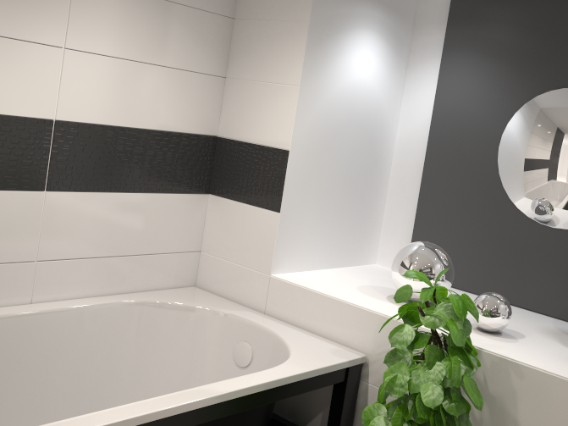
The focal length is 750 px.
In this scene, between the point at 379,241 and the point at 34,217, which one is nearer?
the point at 34,217

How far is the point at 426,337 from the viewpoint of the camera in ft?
9.04

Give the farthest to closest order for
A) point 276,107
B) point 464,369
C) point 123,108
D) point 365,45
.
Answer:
point 365,45 > point 276,107 > point 123,108 > point 464,369

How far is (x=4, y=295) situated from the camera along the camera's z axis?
9.37 feet

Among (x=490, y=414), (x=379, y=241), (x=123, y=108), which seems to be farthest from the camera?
(x=379, y=241)

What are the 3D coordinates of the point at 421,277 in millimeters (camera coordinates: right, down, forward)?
(465, 215, 2581)

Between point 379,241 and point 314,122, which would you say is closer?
point 314,122

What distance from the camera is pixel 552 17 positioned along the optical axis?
132 inches

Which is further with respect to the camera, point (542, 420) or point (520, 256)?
point (520, 256)

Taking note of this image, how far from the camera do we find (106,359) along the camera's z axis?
124 inches

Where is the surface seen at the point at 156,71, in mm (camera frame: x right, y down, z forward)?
(-551, -609, 3183)

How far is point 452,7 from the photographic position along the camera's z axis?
3.65m

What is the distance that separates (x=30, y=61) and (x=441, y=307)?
1710 millimetres

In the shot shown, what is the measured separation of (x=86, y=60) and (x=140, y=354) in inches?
50.1

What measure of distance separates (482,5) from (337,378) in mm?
1894

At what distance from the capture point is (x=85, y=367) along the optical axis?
308cm

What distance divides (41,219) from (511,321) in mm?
1957

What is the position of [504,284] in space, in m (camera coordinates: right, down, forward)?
(1.01, 0.32, 3.52)

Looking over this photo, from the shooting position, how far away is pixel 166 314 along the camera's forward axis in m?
3.30

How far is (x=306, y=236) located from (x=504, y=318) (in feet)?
3.21

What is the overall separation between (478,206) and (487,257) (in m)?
0.24

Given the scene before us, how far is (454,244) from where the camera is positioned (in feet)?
12.1

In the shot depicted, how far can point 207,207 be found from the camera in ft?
11.8
